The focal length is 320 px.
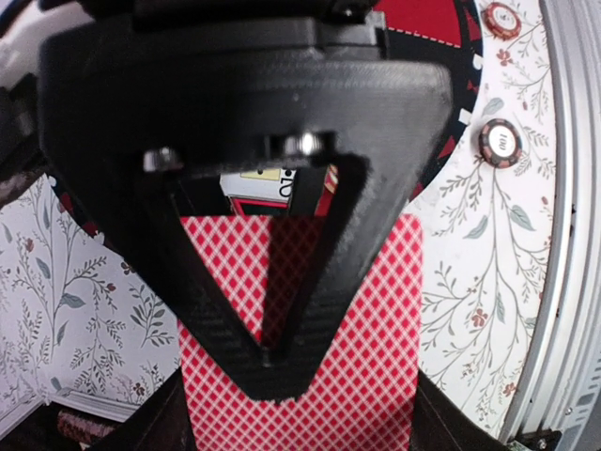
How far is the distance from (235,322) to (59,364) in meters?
0.365

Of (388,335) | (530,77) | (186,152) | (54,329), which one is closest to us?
(186,152)

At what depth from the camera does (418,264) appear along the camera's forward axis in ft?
0.236

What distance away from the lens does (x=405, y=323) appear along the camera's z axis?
0.235ft

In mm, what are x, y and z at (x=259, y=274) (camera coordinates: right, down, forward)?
(-9, 12, 73)

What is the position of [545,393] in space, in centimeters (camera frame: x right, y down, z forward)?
(25.5, 17.7, 22.8)

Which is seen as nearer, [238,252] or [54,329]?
[238,252]

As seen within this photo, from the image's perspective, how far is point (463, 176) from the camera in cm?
23.5

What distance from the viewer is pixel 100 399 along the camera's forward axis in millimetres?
262

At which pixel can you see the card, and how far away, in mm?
[376,311], 72 mm

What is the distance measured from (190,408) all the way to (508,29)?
0.354m

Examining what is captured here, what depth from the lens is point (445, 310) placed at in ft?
0.781

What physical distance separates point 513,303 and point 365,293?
0.243 meters

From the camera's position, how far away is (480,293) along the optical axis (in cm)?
23.5

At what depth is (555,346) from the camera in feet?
0.746

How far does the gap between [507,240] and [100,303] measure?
14.82 inches

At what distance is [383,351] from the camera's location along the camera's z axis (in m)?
0.072

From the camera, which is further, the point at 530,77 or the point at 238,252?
the point at 530,77
